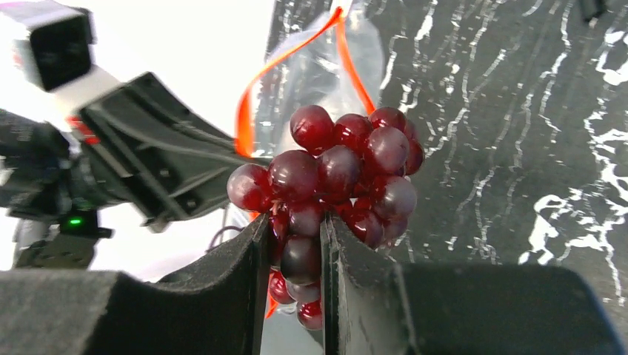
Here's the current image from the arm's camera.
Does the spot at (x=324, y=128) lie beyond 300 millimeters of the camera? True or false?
False
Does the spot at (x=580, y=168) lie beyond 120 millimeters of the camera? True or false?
True
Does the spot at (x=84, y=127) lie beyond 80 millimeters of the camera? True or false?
True
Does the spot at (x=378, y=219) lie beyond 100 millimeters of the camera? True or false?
True
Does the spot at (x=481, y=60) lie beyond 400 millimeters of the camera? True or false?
False
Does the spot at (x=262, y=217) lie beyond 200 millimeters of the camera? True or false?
False
